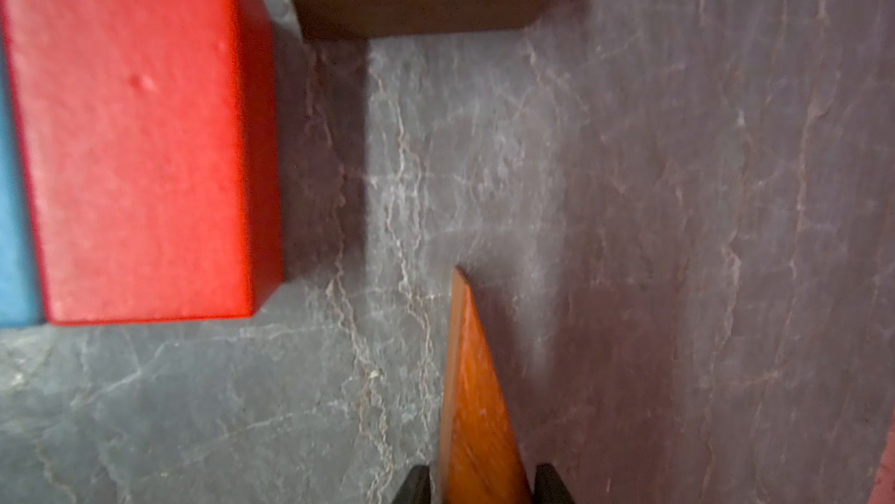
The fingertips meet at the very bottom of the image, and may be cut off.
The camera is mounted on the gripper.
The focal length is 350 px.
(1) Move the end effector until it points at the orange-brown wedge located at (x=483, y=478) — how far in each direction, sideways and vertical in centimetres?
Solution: 0.2 cm right and 1.2 cm up
